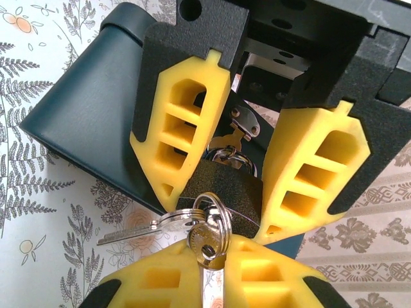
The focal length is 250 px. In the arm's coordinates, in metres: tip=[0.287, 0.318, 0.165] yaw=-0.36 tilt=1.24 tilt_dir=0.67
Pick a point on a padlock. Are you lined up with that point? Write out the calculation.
Padlock: at (221, 187)
Where the gripper would land if lowered vertically: (22, 271)
Gap right in the picture: about -0.006 m (measured parallel to the ground, though from here the point appears right of the landing spot)
Gap up in the picture: about 0.020 m
Picture right, in the arm's axes = (cos(yaw), sin(yaw)) = (cos(-0.36), sin(-0.36)) = (0.936, -0.352)
Picture up, in the arm's axes = (-sin(yaw), cos(yaw)) = (0.352, 0.936)
Move = gap right * picture right + gap up * picture up = -0.006 * (0.936, -0.352) + 0.020 * (0.352, 0.936) = (0.001, 0.021) m
Goal = tip + move = (0.287, 0.318) + (0.001, 0.021) = (0.288, 0.339) m
Length of the move = sqrt(0.001^2 + 0.021^2) = 0.021 m
Lined up (within 0.02 m)? 0.021 >= 0.02, so no
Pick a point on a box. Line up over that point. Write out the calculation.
Box: at (91, 123)
Where the gripper would land if lowered vertically: (22, 271)
Gap right in the picture: about -0.040 m (measured parallel to the ground, though from here the point appears right of the landing spot)
Gap up in the picture: about 0.047 m
Picture right, in the arm's axes = (cos(yaw), sin(yaw)) = (cos(-0.36), sin(-0.36)) = (0.936, -0.352)
Picture up, in the arm's axes = (-sin(yaw), cos(yaw)) = (0.352, 0.936)
Move = gap right * picture right + gap up * picture up = -0.040 * (0.936, -0.352) + 0.047 * (0.352, 0.936) = (-0.021, 0.058) m
Goal = tip + move = (0.287, 0.318) + (-0.021, 0.058) = (0.266, 0.376) m
Length of the move = sqrt((-0.021)^2 + 0.058^2) = 0.062 m
Lined up before the move (within 0.02 m)? 0.062 >= 0.02, so no
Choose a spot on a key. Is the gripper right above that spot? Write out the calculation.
Key: at (207, 246)
Where the gripper would land if lowered vertically: (22, 271)
Gap right in the picture: about -0.014 m (measured parallel to the ground, though from here the point appears right of the landing spot)
Gap up in the picture: about -0.001 m
Picture right, in the arm's axes = (cos(yaw), sin(yaw)) = (cos(-0.36), sin(-0.36)) = (0.936, -0.352)
Picture up, in the arm's axes = (-sin(yaw), cos(yaw)) = (0.352, 0.936)
Move = gap right * picture right + gap up * picture up = -0.014 * (0.936, -0.352) + (-0.001) * (0.352, 0.936) = (-0.013, 0.004) m
Goal = tip + move = (0.287, 0.318) + (-0.013, 0.004) = (0.274, 0.322) m
Length of the move = sqrt((-0.013)^2 + 0.004^2) = 0.014 m
Lined up (within 0.02 m)? 0.014 < 0.02, so yes
